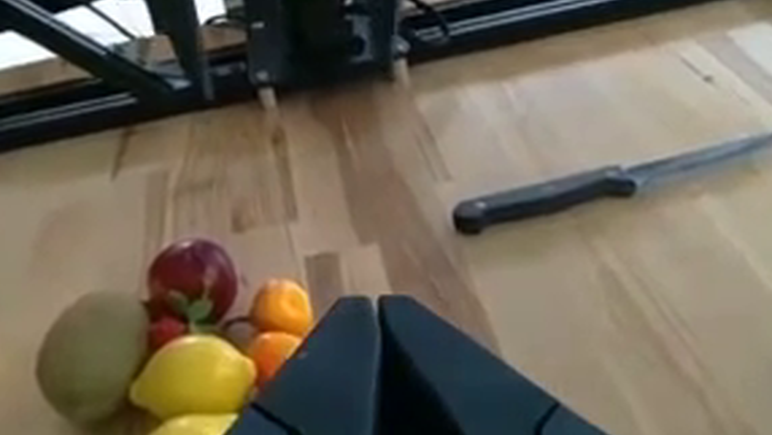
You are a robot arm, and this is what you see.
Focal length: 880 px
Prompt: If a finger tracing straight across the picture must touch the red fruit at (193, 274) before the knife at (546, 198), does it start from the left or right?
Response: left

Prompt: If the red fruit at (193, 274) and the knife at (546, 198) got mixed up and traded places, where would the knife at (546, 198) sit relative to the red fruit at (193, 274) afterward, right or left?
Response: left

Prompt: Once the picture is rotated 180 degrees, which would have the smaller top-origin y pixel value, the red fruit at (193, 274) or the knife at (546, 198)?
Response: the red fruit

